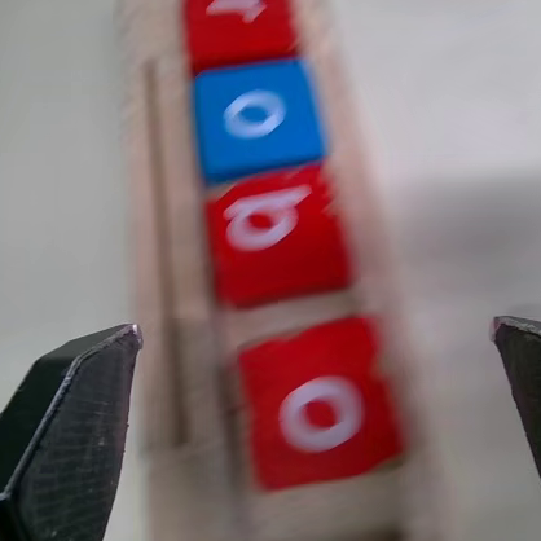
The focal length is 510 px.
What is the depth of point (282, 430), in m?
0.101
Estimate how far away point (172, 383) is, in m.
0.113
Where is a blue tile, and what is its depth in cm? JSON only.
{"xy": [256, 119], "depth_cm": 13.0}
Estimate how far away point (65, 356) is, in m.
0.074
